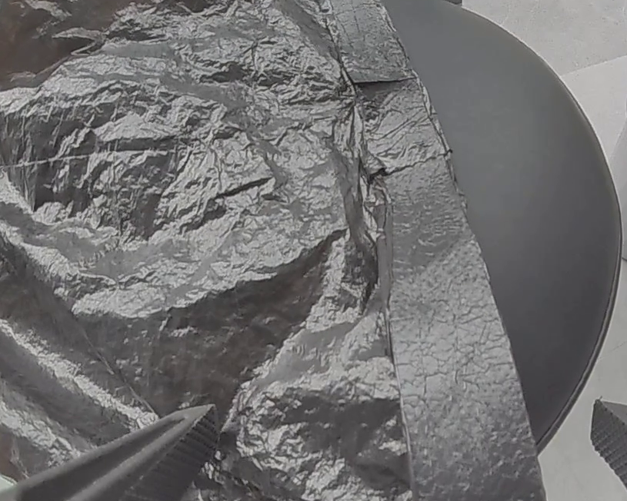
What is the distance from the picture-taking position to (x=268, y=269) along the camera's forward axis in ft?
0.375

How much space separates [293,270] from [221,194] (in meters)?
0.037

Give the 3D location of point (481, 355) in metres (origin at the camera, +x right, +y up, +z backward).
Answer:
(0.039, -0.026, -0.088)

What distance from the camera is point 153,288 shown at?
114 millimetres

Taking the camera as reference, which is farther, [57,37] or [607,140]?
[607,140]

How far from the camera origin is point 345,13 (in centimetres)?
16.8

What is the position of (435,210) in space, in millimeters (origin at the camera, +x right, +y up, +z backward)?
(36, 12, -115)

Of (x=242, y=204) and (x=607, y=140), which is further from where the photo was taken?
(x=607, y=140)

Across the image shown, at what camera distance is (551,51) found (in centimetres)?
70.7

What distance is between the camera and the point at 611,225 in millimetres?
128

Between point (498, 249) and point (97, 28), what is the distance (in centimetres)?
19.0

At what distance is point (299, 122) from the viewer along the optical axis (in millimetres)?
146

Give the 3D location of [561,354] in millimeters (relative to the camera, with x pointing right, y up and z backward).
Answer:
(80, -37, -114)

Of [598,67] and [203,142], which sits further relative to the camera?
[598,67]

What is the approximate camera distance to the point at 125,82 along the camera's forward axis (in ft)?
0.467

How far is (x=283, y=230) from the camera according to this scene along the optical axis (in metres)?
0.122

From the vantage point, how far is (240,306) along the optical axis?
0.112 m

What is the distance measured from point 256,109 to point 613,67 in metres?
0.904

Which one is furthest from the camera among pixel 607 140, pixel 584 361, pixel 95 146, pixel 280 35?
pixel 607 140

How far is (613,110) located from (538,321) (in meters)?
0.776

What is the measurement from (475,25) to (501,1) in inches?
34.63

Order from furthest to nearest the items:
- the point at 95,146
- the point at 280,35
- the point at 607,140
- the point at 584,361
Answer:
the point at 607,140 → the point at 280,35 → the point at 95,146 → the point at 584,361

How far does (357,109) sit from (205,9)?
0.098 meters
